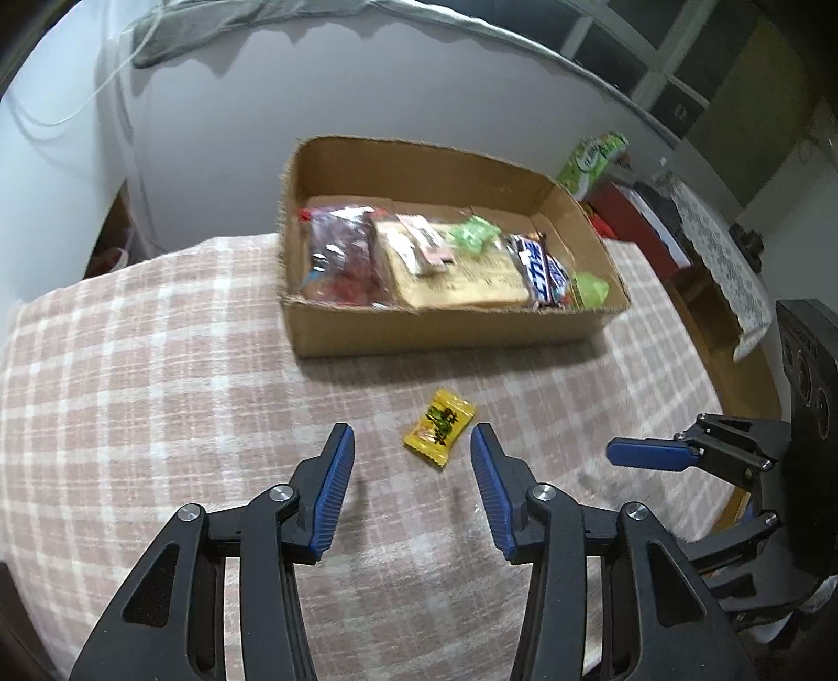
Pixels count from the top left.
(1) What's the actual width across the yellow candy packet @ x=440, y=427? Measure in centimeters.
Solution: 2.6
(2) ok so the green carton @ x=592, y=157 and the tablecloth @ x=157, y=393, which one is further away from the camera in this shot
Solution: green carton
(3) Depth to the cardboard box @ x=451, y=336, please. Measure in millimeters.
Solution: 197
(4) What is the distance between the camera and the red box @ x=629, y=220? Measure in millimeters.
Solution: 672
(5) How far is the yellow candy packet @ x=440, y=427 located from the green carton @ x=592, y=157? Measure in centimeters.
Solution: 88.4
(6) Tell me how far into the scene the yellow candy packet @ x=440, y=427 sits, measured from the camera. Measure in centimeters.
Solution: 18.8
